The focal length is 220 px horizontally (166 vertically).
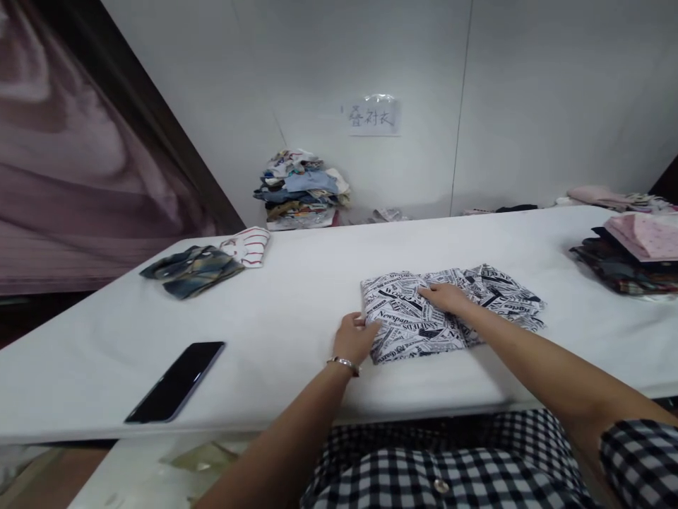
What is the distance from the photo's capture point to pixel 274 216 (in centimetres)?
132.2

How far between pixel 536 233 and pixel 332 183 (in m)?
1.032

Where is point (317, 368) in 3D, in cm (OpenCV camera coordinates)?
(-3.6, 27.8, 42.0)

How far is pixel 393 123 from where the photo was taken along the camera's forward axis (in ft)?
3.863

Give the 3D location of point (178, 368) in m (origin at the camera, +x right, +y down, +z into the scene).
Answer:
(-0.297, 0.290, 0.494)

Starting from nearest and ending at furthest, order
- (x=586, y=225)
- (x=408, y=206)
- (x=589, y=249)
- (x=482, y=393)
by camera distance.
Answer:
(x=482, y=393) → (x=589, y=249) → (x=586, y=225) → (x=408, y=206)

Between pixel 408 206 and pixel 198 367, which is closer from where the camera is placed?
pixel 198 367

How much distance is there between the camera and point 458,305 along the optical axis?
1.194 ft

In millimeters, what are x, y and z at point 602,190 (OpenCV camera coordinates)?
(1883, -620, 1219)

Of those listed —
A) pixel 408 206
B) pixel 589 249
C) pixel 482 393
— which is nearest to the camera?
pixel 482 393

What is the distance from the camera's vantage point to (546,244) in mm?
595

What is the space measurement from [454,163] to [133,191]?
1.852m

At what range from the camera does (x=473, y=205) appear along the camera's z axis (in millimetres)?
1457

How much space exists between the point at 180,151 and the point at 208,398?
2.063 meters

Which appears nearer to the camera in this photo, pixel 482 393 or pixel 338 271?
pixel 482 393

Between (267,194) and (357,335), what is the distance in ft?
3.881

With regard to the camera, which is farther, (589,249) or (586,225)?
(586,225)

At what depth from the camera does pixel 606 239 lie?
0.433 metres

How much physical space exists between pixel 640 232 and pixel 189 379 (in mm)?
973

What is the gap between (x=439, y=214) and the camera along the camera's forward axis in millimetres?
1501

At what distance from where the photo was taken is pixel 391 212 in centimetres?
152.9

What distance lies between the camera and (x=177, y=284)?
2.412 ft

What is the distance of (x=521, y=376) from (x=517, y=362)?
0.084 ft
